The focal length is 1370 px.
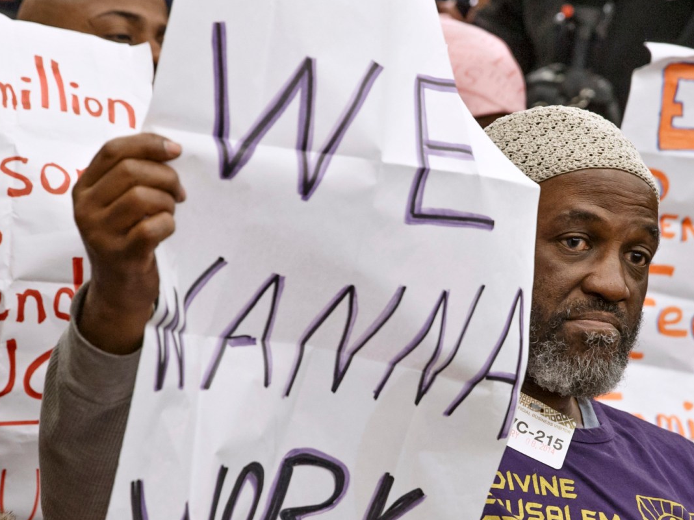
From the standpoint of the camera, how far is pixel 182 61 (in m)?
1.50

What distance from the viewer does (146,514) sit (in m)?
1.47

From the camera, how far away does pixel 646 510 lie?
195 cm

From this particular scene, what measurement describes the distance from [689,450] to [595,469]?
261 mm

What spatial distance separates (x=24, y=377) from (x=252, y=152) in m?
0.96

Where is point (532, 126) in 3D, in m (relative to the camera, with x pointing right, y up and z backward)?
(0.30, 0.22, -2.19)

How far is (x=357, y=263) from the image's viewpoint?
160 centimetres

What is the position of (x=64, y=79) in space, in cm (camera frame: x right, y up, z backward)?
(-49, 31, -240)

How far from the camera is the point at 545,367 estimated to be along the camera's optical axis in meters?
2.04

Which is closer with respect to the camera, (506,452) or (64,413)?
(64,413)

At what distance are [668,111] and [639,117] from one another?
6cm

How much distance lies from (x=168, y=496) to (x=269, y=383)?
0.17m

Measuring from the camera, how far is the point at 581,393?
2.05 m

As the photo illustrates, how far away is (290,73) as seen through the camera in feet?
5.11

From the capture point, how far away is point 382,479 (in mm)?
1635

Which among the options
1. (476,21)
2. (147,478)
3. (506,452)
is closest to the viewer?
(147,478)

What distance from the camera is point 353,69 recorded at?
5.24ft

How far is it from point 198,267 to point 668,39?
7.78 ft

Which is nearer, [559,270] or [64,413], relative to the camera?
[64,413]

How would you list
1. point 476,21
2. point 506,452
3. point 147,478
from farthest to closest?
point 476,21 > point 506,452 > point 147,478

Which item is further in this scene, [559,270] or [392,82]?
[559,270]

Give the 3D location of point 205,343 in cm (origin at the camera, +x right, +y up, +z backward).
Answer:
(-16, -9, -153)

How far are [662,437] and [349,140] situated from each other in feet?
2.88
